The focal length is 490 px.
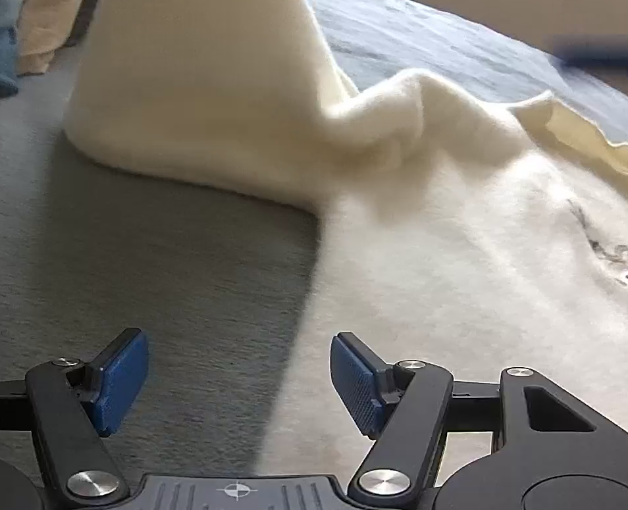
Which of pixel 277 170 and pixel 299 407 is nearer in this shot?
pixel 299 407

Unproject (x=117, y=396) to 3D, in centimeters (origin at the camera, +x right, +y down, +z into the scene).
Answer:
(-4.5, 3.4, 10.5)

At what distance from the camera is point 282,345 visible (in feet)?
0.67

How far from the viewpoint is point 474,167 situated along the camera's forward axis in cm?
34.2

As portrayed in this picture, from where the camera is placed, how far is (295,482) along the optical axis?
6.9cm

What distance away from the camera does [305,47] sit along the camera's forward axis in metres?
0.26

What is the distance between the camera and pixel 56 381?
90 millimetres

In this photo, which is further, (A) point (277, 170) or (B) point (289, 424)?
(A) point (277, 170)

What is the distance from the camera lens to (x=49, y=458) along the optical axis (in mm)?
67

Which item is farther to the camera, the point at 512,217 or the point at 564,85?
the point at 564,85

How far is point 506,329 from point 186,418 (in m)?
0.16

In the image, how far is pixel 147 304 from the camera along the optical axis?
0.20 meters

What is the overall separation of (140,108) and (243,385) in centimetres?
15.9

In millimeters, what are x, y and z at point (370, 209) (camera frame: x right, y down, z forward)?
(31, -24, 265)

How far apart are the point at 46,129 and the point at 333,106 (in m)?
0.18

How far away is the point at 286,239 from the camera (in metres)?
0.25

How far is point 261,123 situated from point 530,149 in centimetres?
26.8

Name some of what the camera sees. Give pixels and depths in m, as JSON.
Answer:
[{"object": "cream sweater", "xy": [468, 266], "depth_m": 0.259}]
